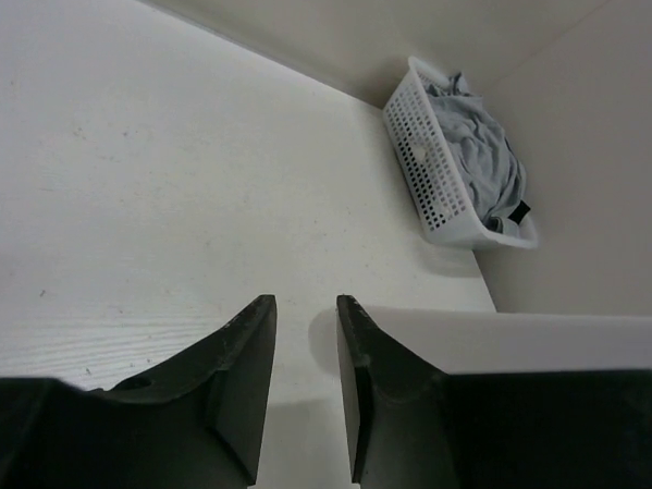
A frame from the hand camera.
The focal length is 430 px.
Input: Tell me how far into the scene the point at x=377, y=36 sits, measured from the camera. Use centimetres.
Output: 67.5 cm, roughly.
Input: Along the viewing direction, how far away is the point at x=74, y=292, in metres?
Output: Roughly 0.310 m from the viewpoint.
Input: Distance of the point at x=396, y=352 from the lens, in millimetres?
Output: The depth is 91 mm.
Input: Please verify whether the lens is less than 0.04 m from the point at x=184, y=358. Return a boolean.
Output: False
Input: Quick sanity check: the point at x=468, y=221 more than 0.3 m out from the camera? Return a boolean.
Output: True
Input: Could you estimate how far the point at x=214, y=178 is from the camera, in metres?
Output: It's about 0.453 m away.
